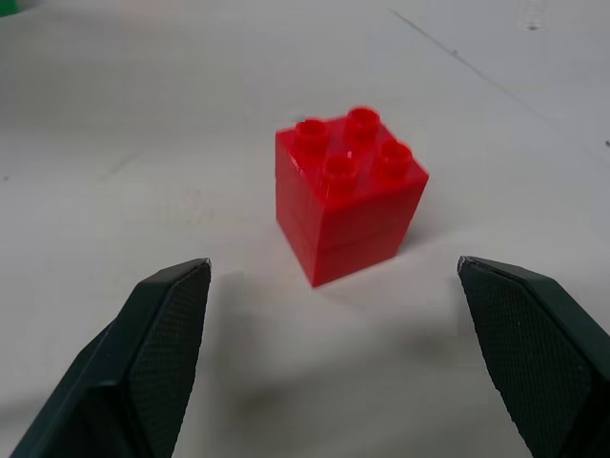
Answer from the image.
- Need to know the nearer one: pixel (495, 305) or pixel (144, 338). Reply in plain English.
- Pretty sure it's pixel (144, 338).
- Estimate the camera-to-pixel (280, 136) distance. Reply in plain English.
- Roughly 4.2 inches.
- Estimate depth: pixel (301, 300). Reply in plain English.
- Close to 4.5 inches.
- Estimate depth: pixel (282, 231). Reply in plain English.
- About 5.1 inches.
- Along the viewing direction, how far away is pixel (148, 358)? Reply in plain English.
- 2.4 inches or so.
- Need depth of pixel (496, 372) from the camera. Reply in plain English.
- About 3.2 inches from the camera.
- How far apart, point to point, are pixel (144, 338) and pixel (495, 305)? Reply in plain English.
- About 2.8 inches.
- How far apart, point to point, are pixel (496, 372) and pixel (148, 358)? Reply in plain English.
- That's roughly 2.8 inches.
